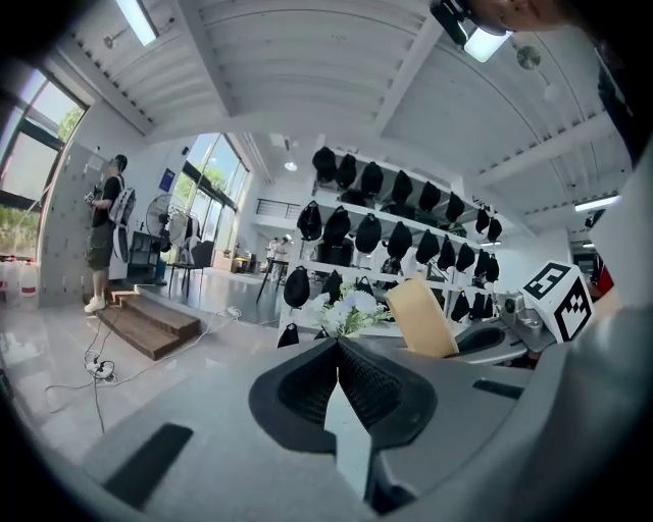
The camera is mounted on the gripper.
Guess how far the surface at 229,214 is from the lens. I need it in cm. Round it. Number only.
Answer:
491
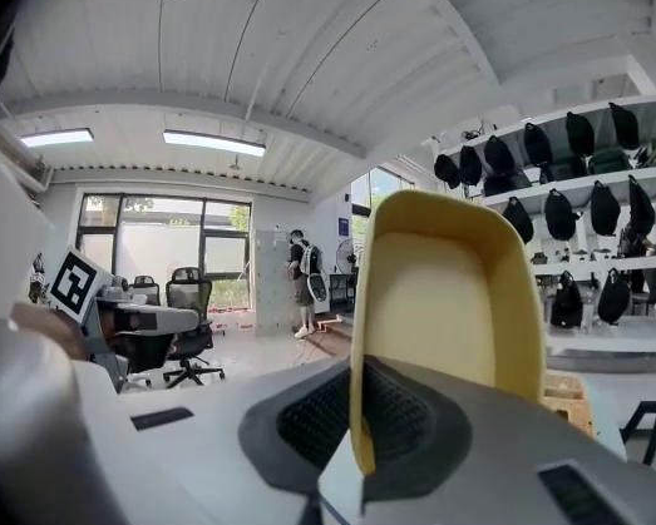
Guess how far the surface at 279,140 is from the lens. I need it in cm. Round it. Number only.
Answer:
234
